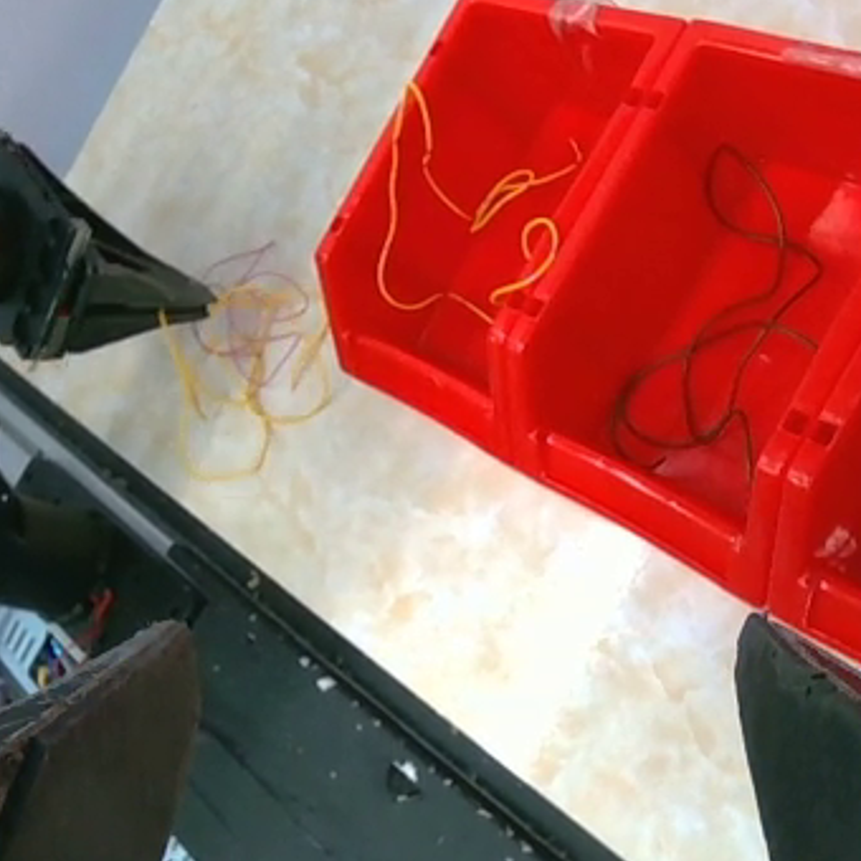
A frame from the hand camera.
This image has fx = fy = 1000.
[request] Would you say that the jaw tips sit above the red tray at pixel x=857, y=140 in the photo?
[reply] No.
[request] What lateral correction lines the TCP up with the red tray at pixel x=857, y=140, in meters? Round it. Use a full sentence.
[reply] The arm's lateral step to align the jaws with the red tray at pixel x=857, y=140 is 0.14 m to the right.
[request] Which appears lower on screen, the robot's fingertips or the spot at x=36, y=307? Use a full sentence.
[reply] In the 2D image, the robot's fingertips appear lower than the spot at x=36, y=307.
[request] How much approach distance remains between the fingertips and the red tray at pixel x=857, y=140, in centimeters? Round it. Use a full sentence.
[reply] The along-axis distance from the fingertips to the red tray at pixel x=857, y=140 works out to 25 cm.
